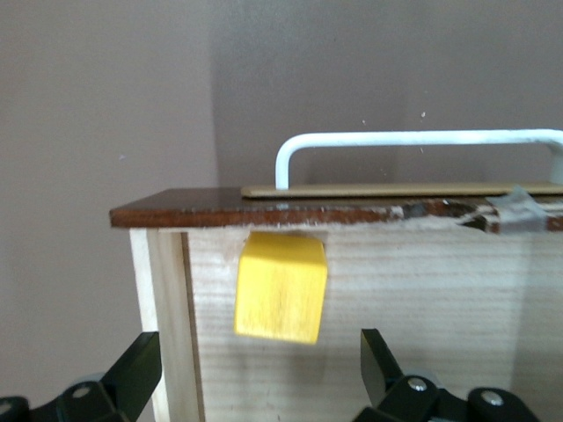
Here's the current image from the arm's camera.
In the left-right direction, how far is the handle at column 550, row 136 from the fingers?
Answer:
Right 14.7 cm.
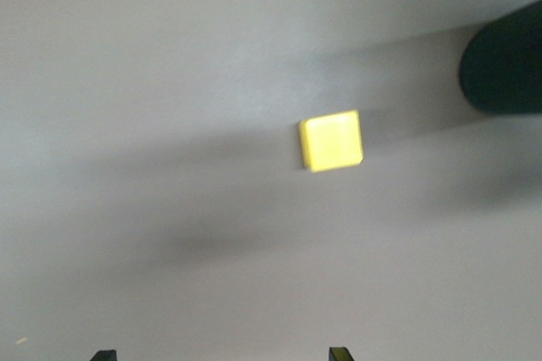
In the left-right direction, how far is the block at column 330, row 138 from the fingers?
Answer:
Right 9.4 cm.
